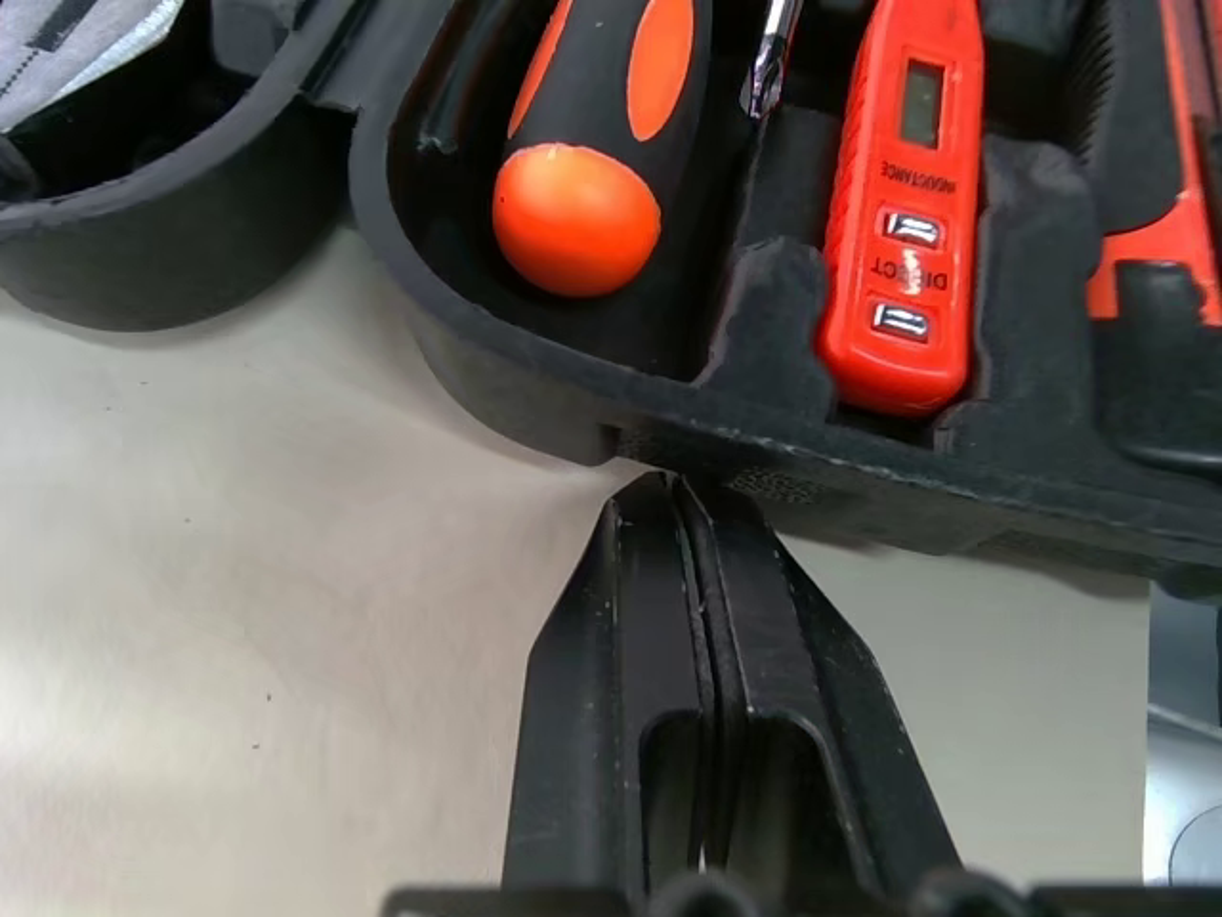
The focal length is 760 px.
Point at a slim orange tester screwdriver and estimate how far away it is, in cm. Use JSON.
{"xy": [892, 339], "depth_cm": 8.4}
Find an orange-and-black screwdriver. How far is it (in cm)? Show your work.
Pixel: (604, 119)
Edges: (513, 117), (687, 160)
Size in the image = sqrt((687 - 513)**2 + (160 - 117)**2) = 179 px
Real size ~ 2.3 cm
Depth = focal length * real size / size in the image = 760 * 2.3 / 179 = 9.8 cm
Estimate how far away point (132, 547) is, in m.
0.093
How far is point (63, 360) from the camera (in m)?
0.101
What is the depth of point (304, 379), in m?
0.103
